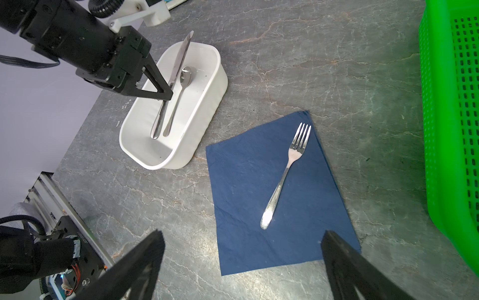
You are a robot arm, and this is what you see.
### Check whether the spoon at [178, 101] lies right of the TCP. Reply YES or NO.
NO

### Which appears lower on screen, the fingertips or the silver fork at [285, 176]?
the fingertips

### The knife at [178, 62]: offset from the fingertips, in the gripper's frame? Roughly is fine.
12 centimeters left, 7 centimeters up and 29 centimeters forward

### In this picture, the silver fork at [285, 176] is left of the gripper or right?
right

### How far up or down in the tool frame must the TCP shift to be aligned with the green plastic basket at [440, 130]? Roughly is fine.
3 centimeters up

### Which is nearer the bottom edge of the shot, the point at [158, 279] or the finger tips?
the point at [158, 279]

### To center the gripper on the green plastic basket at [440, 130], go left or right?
right

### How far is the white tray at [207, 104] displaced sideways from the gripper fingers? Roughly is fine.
6 centimeters left

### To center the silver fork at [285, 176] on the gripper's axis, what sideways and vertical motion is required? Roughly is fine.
7 centimeters right and 8 centimeters down

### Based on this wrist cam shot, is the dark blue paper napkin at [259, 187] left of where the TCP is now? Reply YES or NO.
NO

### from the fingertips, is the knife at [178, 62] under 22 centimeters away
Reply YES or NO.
NO

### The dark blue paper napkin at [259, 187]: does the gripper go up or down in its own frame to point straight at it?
down

